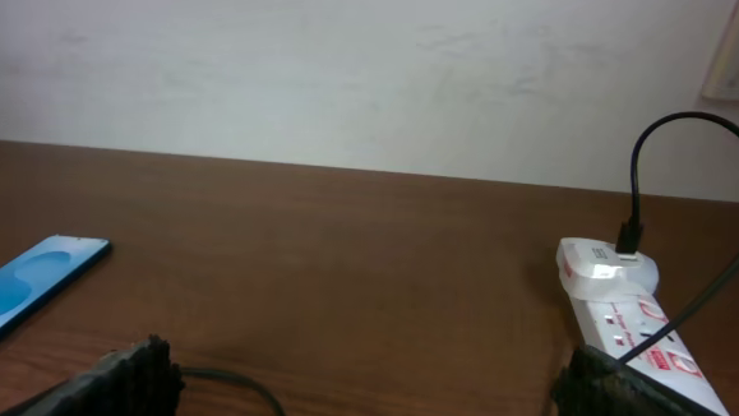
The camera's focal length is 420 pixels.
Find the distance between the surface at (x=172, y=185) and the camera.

578 mm

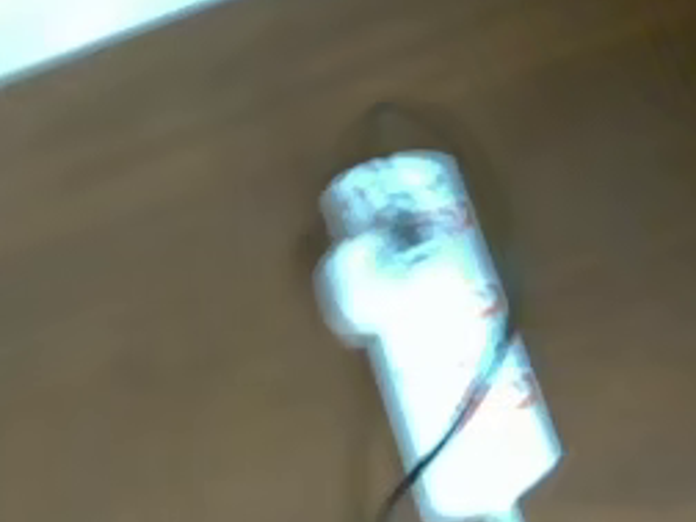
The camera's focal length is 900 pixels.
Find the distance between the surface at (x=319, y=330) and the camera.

541 mm

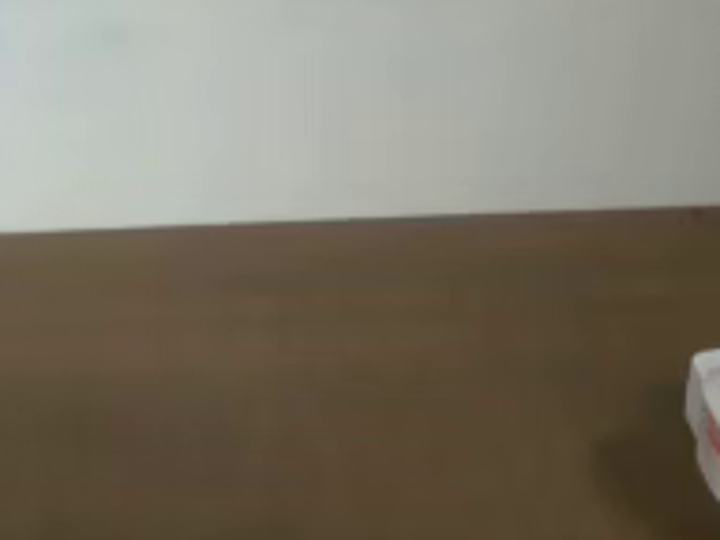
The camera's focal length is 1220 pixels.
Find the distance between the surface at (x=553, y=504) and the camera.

417 mm

